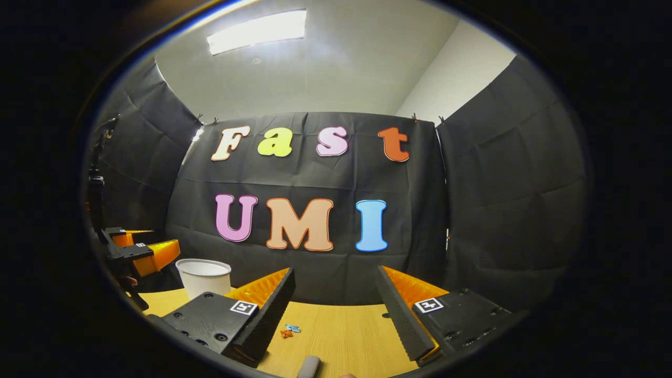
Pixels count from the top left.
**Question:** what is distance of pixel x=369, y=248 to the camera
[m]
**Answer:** 0.718

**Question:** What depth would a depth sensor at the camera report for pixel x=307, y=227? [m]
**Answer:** 0.734

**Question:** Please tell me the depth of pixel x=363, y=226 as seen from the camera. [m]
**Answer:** 0.753

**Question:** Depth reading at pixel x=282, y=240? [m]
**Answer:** 0.706

